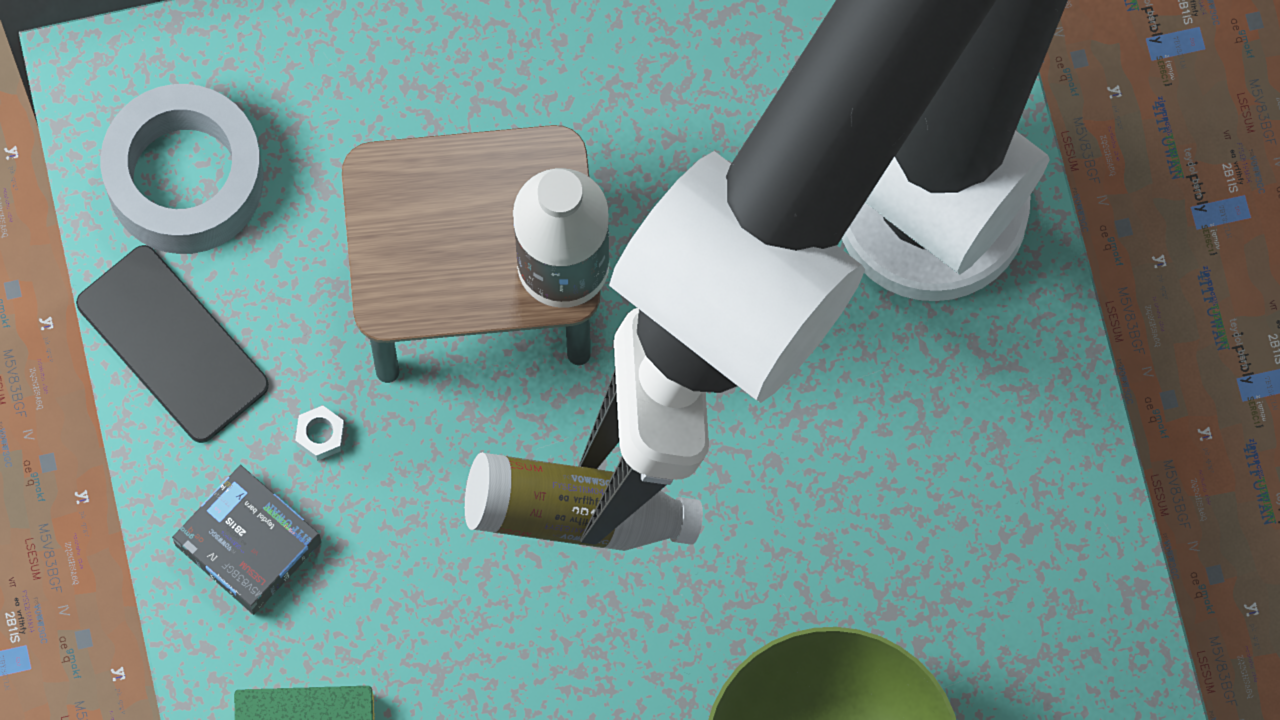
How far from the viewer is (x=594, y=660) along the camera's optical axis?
3763mm

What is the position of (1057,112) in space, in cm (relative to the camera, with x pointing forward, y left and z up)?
(462.9, -36.6, 21.7)

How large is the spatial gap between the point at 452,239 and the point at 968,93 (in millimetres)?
396

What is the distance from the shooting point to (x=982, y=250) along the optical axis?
3.77 meters

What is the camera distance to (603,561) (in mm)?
3782

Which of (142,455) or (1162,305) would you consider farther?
(1162,305)

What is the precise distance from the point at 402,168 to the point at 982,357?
1.471 feet

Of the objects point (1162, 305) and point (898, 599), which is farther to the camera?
point (1162, 305)

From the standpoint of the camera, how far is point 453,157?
372.3 cm

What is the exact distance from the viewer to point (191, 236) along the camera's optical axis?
380.4 centimetres

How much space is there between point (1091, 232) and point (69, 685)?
96.7cm

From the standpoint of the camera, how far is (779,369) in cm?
320.5

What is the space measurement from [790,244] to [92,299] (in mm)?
809

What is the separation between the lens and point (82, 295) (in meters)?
3.83

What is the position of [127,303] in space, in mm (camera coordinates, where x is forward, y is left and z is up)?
(3825, 372, 41)

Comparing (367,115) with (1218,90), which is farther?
(1218,90)

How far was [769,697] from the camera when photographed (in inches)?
146.98
